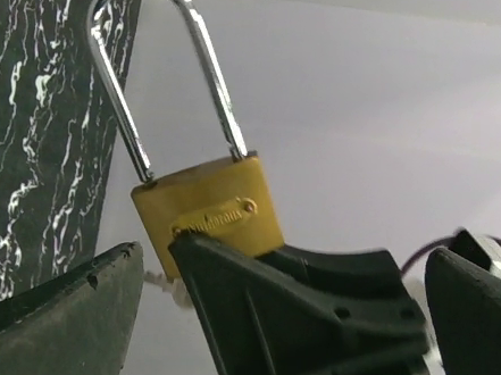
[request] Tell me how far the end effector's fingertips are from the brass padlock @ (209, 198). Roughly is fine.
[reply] Roughly 0.07 meters.
